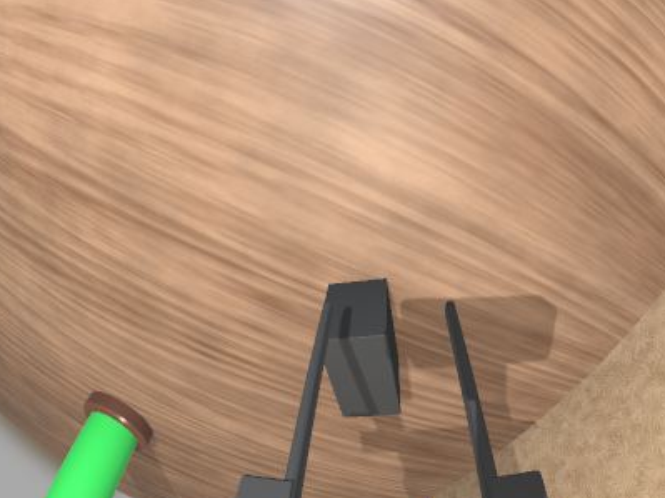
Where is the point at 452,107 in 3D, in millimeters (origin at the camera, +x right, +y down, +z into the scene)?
(57, -69, 159)

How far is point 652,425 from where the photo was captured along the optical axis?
34.7cm

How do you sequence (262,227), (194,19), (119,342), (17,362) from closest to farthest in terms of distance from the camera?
1. (194,19)
2. (262,227)
3. (119,342)
4. (17,362)

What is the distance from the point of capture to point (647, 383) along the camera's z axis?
391mm

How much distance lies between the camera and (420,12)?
0.139 m

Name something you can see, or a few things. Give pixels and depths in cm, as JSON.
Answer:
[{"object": "block", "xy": [362, 348], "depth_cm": 17.4}]

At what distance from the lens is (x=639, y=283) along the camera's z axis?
190 mm

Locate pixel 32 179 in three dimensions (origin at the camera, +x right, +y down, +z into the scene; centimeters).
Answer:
(-23.5, -5.0, 21.3)

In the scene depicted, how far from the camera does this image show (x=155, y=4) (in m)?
0.149

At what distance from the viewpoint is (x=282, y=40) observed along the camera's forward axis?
0.507ft

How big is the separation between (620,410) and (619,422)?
20 mm

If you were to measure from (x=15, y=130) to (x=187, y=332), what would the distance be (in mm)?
210

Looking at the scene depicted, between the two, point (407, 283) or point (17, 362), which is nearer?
point (407, 283)

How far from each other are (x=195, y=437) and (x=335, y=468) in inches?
6.04

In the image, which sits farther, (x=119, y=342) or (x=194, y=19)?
(x=119, y=342)

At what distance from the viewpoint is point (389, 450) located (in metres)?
0.307

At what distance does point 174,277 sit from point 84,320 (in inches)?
5.34

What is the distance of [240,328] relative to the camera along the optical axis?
0.247 m
